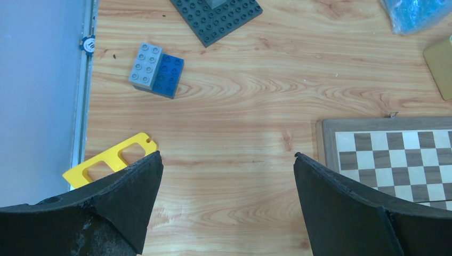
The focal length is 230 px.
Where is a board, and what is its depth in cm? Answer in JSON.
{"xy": [389, 152], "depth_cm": 38.7}
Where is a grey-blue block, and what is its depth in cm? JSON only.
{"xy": [145, 69], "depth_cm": 33.9}
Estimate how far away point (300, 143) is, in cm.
39.5
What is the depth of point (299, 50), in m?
0.422
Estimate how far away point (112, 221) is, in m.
0.085
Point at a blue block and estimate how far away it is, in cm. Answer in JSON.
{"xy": [171, 65], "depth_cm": 36.7}
